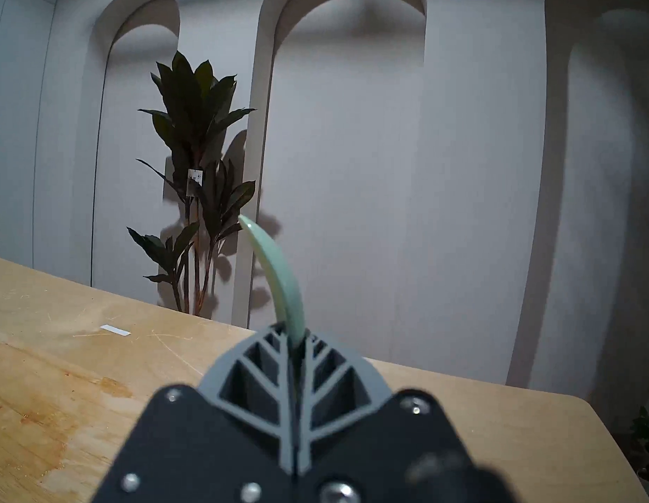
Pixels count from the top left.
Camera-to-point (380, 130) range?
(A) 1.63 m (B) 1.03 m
A
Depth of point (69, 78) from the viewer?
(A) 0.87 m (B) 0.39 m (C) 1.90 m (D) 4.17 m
C
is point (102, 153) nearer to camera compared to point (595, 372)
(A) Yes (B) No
B
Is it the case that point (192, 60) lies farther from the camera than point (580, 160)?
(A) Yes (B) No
A
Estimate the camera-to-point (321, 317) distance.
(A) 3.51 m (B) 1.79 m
B
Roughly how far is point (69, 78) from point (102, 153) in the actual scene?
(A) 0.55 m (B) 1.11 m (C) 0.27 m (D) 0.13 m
A
